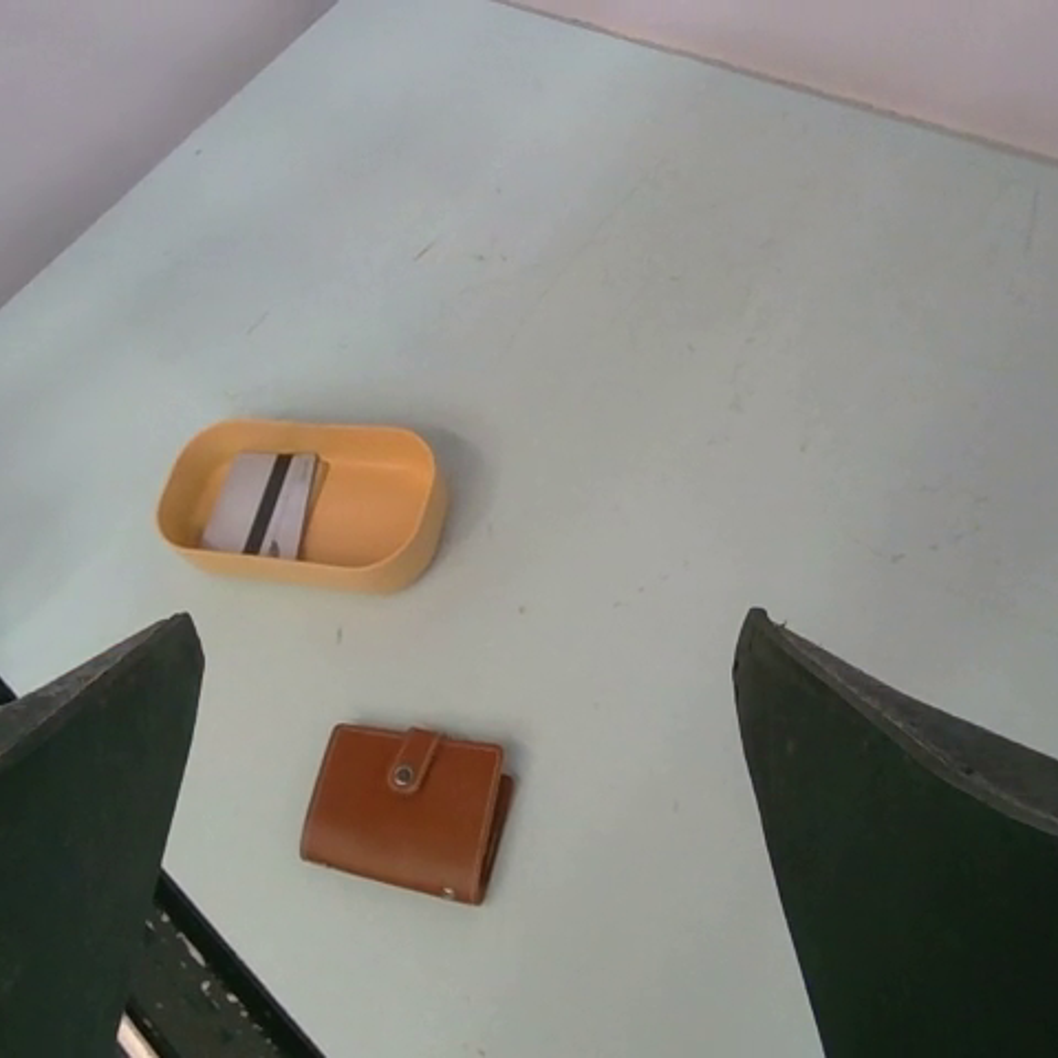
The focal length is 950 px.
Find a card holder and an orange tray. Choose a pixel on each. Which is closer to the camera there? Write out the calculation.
Card holder: pixel (411, 794), depth ≈ 50.8 cm
Orange tray: pixel (380, 490), depth ≈ 63.0 cm
Comparison: 50.8 < 63.0
Closer to the camera: card holder
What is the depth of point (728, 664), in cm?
52.1
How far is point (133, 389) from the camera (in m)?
0.745
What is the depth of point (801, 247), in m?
0.646
